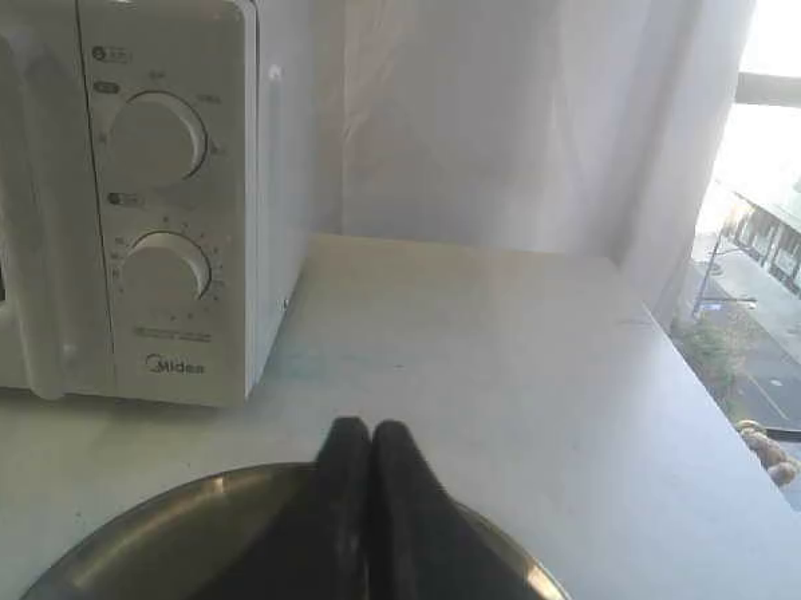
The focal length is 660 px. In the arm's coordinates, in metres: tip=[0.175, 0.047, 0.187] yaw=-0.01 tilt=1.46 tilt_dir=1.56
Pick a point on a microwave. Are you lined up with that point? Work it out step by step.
Microwave: at (135, 184)
Where the gripper would land if lowered vertically: below the image
Gap right in the image ≈ -0.119 m
Gap up in the image ≈ 0.243 m
Image right, in the arm's axes = (cos(yaw), sin(yaw)) = (cos(-0.01), sin(-0.01)) = (1.000, -0.010)
Image up, in the arm's axes = (-sin(yaw), cos(yaw)) = (0.010, 1.000)
Move = gap right * image right + gap up * image up = -0.119 * (1.000, -0.010) + 0.243 * (0.010, 1.000) = (-0.117, 0.244) m
Goal = tip + move = (0.175, 0.047) + (-0.117, 0.244) = (0.058, 0.291) m
Length of the move = sqrt((-0.117)^2 + 0.244^2) = 0.271 m
Lined up (within 0.02 m)? 0.271 >= 0.02, so no
